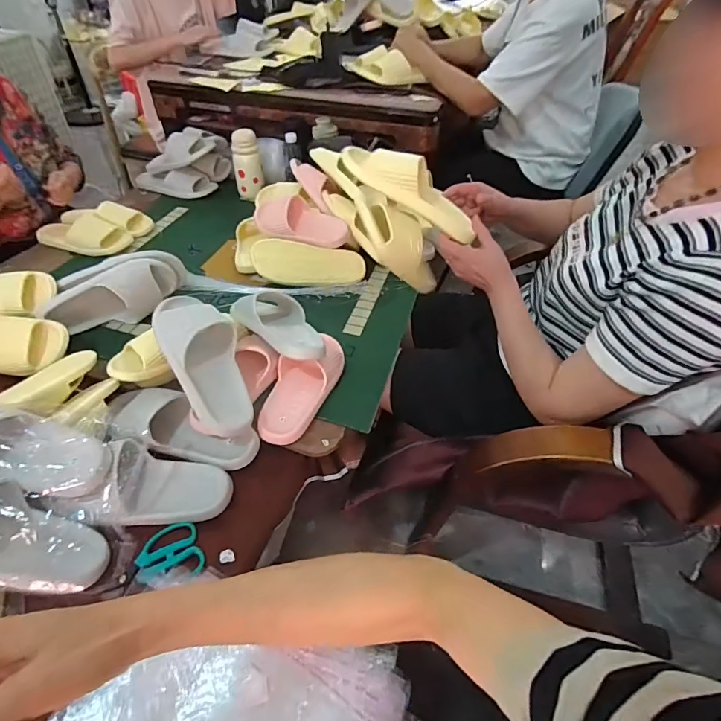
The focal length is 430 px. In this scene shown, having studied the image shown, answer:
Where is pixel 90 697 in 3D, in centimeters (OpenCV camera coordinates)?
(-29.3, 36.5, 45.3)

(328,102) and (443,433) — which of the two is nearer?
(443,433)

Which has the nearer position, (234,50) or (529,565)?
(529,565)

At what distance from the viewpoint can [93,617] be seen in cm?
25.2

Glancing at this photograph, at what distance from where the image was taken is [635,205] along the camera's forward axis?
2.223ft

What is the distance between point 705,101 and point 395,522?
1037 mm

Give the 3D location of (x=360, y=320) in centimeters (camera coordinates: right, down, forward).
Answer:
(-0.2, -8.9, 96.6)

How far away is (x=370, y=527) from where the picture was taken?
3.868 ft

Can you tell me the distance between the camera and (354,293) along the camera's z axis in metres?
1.036

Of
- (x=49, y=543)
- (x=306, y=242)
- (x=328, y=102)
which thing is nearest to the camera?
(x=49, y=543)

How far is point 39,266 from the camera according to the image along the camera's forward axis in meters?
1.085

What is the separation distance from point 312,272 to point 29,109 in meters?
1.085

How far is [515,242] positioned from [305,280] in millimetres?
538

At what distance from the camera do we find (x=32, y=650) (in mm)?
229

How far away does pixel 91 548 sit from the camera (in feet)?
1.822

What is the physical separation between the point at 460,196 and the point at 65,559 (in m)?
0.855

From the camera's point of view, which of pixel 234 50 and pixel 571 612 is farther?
pixel 234 50

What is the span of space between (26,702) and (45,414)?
556 millimetres

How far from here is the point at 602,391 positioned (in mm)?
620

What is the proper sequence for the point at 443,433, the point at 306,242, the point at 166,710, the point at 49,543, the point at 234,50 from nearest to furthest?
1. the point at 166,710
2. the point at 49,543
3. the point at 443,433
4. the point at 306,242
5. the point at 234,50

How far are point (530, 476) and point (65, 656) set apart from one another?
0.673 meters

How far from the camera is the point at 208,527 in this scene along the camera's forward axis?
0.633 m

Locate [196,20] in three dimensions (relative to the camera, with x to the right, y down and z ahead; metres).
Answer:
(-0.678, -1.395, 1.753)
